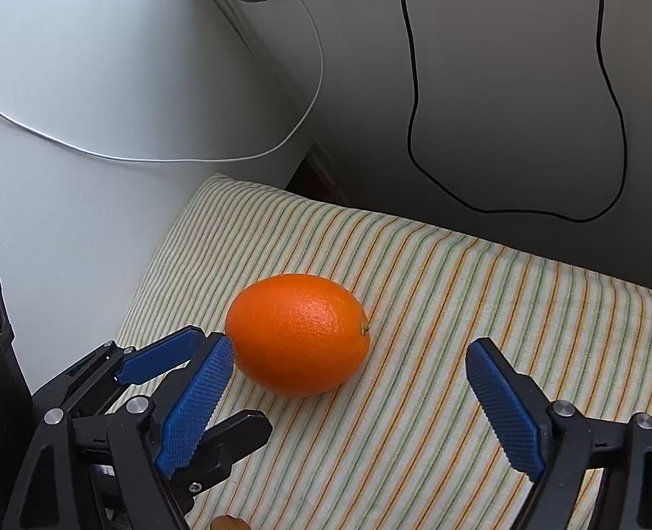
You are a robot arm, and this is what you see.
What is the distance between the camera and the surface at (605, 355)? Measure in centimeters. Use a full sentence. The distance from the camera to the surface at (605, 355) is 11.5 cm.
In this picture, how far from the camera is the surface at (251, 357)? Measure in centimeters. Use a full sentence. The surface at (251, 357) lies at roughly 15.2 cm from the camera.
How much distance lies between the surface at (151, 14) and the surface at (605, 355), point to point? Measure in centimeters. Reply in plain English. Straight-line distance, the surface at (151, 14) to the surface at (605, 355): 45.2 cm.
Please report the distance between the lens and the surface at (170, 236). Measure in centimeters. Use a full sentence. The surface at (170, 236) appears at a camera distance of 31.6 cm.
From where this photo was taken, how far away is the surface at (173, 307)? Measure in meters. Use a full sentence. The range from the camera to the surface at (173, 307) is 0.268 m.
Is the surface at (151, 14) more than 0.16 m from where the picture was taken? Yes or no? yes
